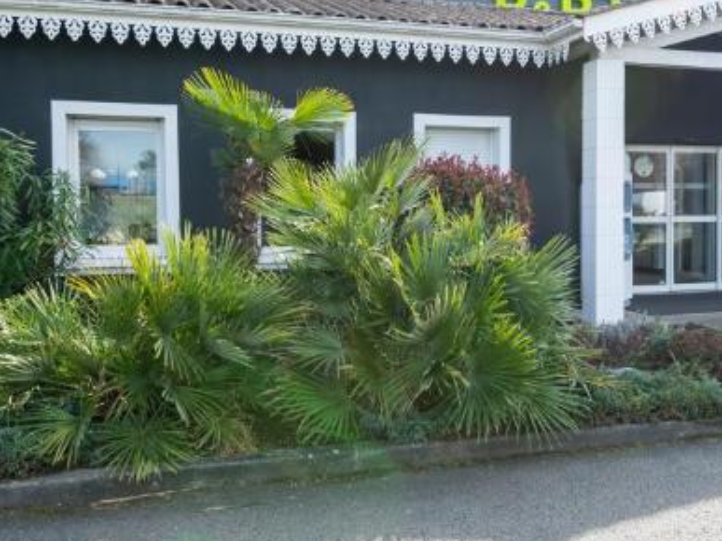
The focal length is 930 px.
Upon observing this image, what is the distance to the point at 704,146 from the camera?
43.2ft

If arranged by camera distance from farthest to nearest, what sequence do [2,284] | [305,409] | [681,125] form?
[681,125], [2,284], [305,409]

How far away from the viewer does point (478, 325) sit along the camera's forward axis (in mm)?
5653

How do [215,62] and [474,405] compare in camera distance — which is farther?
[215,62]

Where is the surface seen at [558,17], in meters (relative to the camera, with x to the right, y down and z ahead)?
(2.41, -3.06, 10.89)

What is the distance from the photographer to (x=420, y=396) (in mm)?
5963

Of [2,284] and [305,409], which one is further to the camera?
[2,284]

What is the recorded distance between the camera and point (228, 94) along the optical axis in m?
8.72

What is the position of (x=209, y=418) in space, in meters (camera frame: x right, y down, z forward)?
(-0.83, 0.84, 5.48)

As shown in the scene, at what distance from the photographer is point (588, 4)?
18305 mm

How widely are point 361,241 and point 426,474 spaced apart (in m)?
1.50

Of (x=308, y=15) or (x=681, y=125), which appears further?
(x=681, y=125)

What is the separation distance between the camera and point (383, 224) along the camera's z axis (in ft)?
19.9

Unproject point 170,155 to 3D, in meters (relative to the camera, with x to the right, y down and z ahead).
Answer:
(-1.97, -1.23, 10.16)

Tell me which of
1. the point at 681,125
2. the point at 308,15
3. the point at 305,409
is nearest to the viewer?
the point at 305,409

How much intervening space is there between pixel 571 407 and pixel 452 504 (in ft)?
4.56

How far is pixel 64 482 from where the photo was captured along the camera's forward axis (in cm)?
514

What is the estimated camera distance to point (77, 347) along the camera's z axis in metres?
5.56

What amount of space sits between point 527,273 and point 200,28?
5.09 metres

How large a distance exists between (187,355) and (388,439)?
50.5 inches

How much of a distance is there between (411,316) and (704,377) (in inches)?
96.5

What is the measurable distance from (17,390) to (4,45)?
16.9ft

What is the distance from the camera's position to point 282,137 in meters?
8.87
